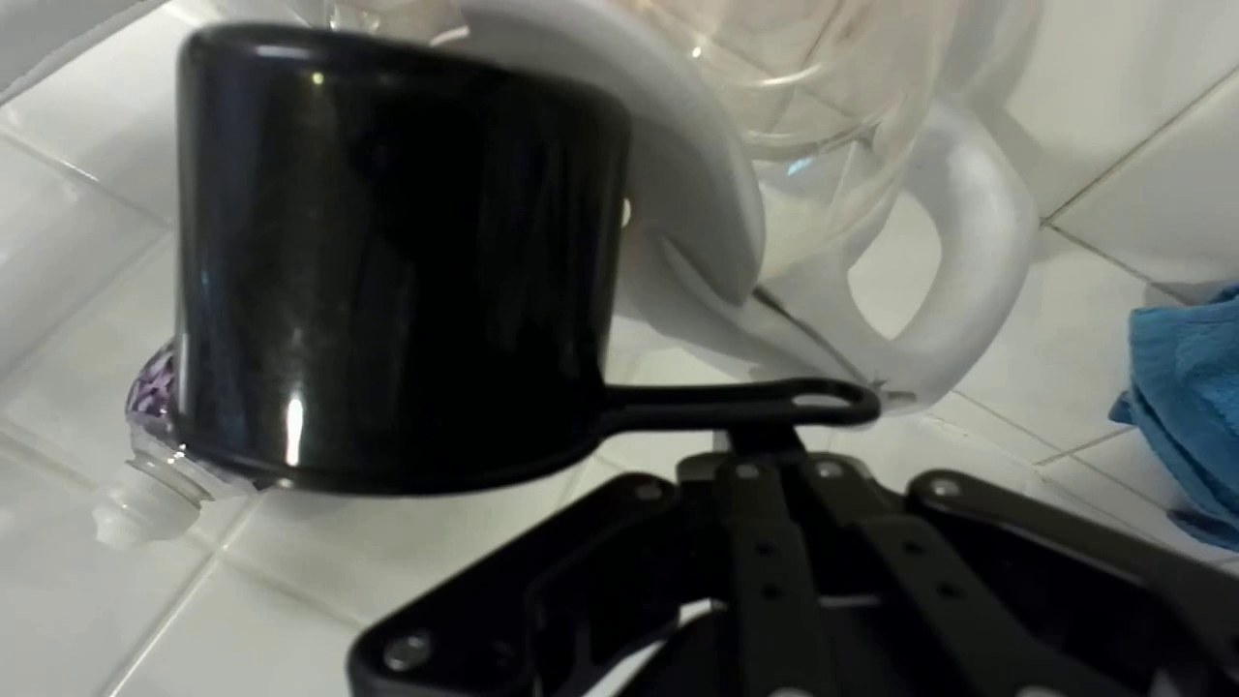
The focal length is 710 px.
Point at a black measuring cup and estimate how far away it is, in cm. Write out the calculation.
Location: (387, 270)
Endpoints: (518, 483), (536, 76)
Apparent size = sqrt((536 - 518)**2 + (483 - 76)**2) = 407 px
Real size ~ 6.2 cm
Distance = focal length * real size / apparent size = 710 * 6.2 / 407 = 10.8 cm
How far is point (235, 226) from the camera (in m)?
0.101
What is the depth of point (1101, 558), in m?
0.101
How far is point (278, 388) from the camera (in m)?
0.103
